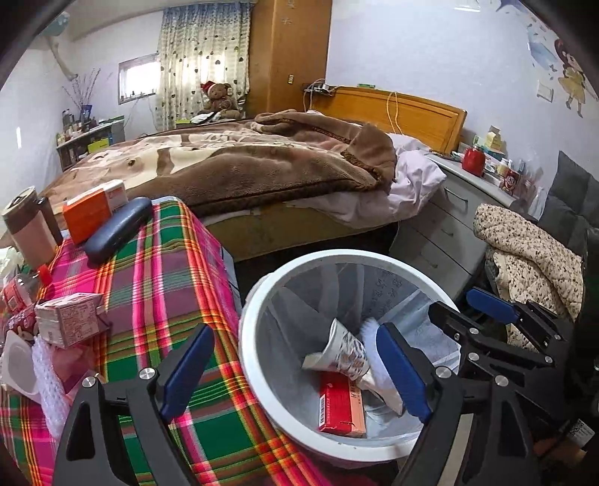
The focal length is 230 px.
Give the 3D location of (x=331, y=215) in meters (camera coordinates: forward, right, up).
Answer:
(0.695, 0.106, 0.143)

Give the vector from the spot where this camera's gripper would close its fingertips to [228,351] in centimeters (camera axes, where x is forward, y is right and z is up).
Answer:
(4.9, -5.7, -4.1)

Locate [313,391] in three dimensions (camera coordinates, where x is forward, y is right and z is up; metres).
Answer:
(0.269, 0.021, -0.170)

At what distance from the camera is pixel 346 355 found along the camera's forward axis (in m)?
0.26

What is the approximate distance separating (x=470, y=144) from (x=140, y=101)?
2.91m

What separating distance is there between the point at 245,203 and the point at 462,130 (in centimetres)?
112.6

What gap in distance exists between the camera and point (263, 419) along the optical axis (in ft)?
0.45

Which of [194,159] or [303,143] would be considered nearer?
[194,159]

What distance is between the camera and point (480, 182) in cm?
51.8

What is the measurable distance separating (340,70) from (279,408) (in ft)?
7.16

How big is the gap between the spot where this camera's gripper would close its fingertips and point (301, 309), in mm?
168

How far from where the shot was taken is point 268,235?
26.28 inches

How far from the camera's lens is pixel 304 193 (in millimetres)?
629

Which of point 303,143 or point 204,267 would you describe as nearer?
point 204,267

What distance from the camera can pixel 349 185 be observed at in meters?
0.62

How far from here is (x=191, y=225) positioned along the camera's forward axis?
331 mm

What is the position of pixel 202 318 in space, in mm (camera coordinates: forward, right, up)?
(199, -88, -53)

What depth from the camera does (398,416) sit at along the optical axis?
234 mm

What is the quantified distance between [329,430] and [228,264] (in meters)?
0.39

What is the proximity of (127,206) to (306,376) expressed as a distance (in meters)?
0.38

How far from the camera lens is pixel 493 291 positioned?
38.4cm

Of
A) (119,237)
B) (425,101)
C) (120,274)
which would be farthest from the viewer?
(425,101)

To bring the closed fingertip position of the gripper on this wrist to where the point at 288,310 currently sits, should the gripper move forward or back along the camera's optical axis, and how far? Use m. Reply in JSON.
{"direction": "forward", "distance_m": 0.138}

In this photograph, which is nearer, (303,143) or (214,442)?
(214,442)

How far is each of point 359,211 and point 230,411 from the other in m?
0.63

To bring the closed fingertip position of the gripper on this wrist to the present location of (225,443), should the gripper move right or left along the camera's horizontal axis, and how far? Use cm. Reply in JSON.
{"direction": "left", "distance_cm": 5.0}

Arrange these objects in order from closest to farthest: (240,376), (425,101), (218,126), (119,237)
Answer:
(240,376) → (119,237) → (425,101) → (218,126)
